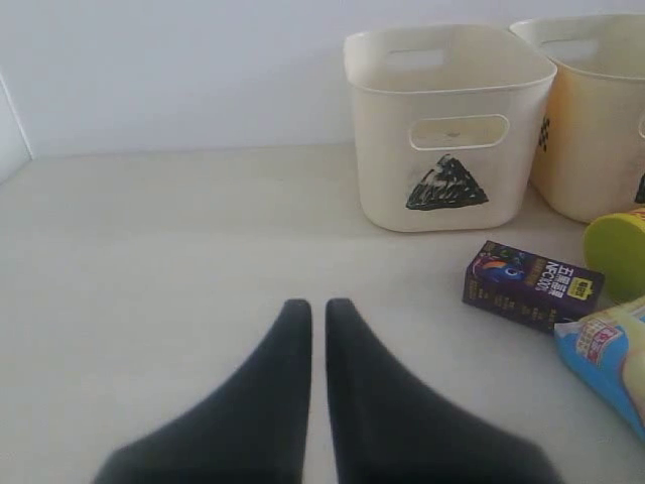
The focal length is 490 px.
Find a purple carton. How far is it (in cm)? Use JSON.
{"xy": [532, 285], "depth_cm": 36.0}
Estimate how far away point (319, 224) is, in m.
0.52
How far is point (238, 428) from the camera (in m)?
0.06
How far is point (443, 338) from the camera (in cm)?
36.8
